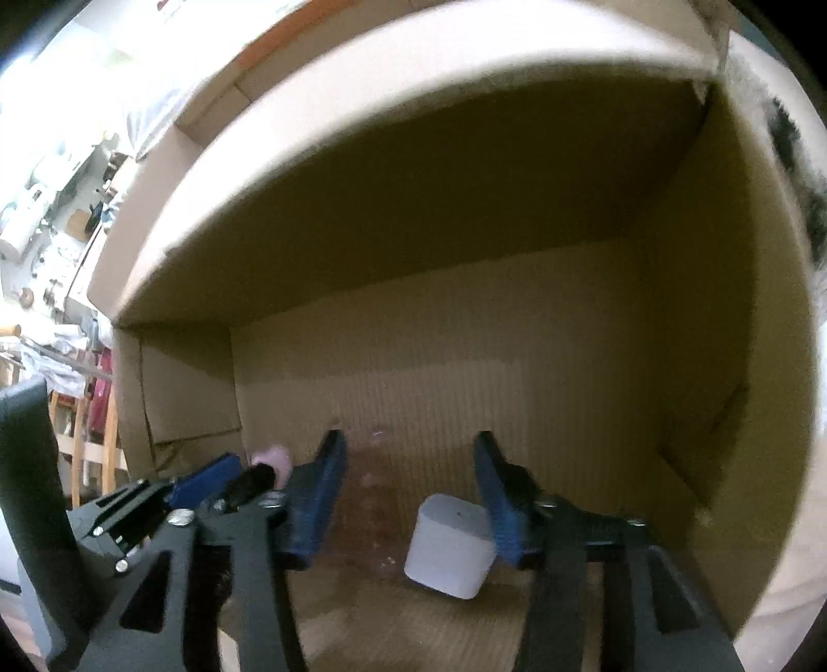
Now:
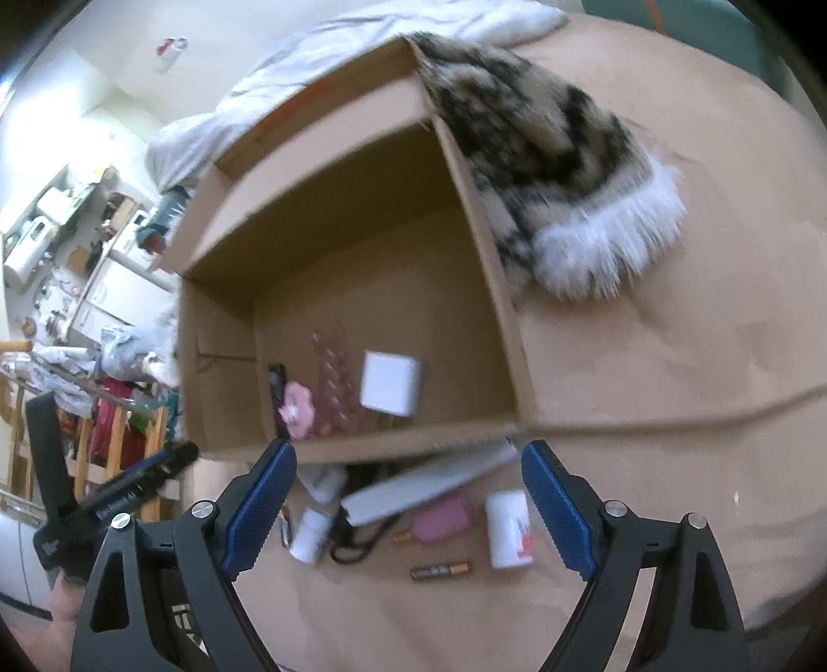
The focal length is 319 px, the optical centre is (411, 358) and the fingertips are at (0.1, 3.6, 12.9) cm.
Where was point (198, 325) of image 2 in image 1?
[147, 399]
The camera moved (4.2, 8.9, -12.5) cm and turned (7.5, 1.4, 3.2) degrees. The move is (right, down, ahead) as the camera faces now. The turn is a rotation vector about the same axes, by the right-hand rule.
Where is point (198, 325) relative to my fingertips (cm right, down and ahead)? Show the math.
Match in image 1: (147, 399)
Lens distortion: too large to triangulate
Depth by eye ~ 26.8 cm
Right of the camera ~ -21.6 cm
Down from the camera ~ -3.3 cm
Offset = (right, down, depth) - fingertips = (-21.6, -3.3, 26.8) - (0.1, 3.6, 12.9) = (-21.7, -6.9, 13.9) cm
Between the fingers? no
